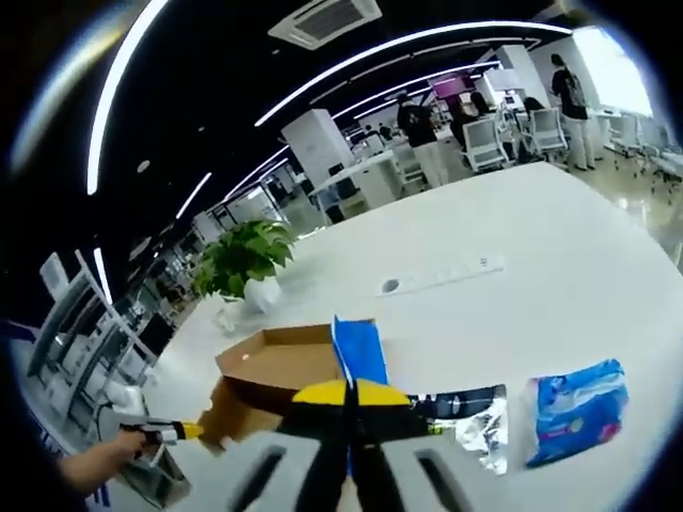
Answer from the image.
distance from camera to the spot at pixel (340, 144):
200.5 in.
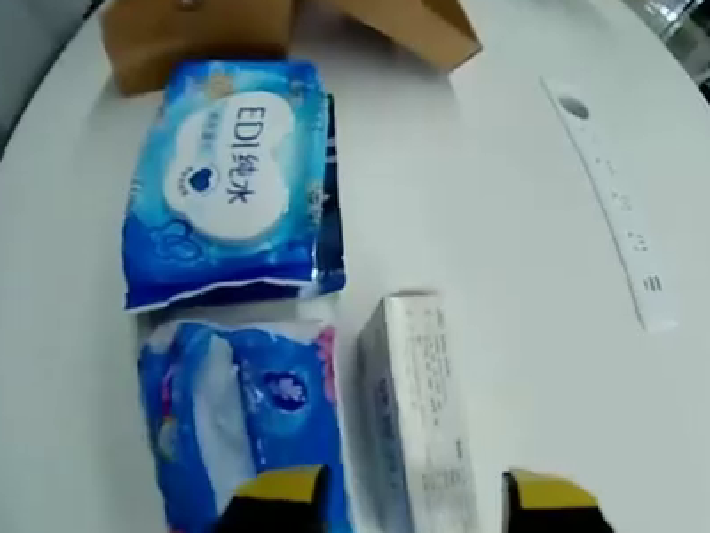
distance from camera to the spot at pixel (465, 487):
4.9 in.
